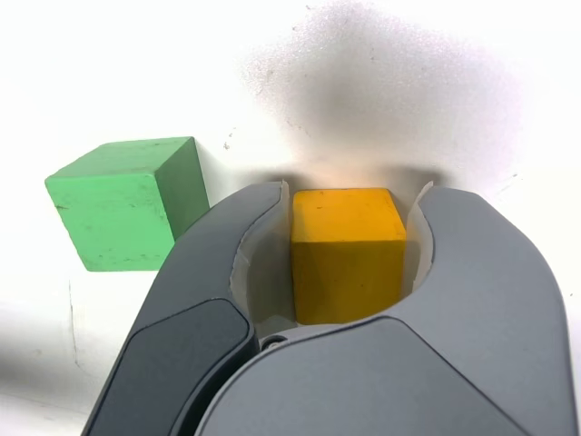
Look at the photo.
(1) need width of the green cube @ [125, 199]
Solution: 54 millimetres
